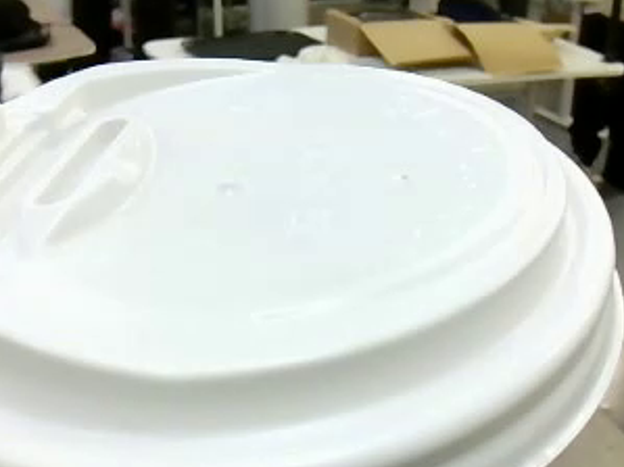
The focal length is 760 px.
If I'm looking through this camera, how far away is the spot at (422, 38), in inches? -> 68.7 inches
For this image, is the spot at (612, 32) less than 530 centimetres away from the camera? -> yes
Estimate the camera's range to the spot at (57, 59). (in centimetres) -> 179.2 centimetres
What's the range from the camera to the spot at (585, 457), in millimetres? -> 1802 millimetres
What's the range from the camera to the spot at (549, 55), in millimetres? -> 1820 millimetres
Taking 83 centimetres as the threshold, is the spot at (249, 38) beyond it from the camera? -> yes
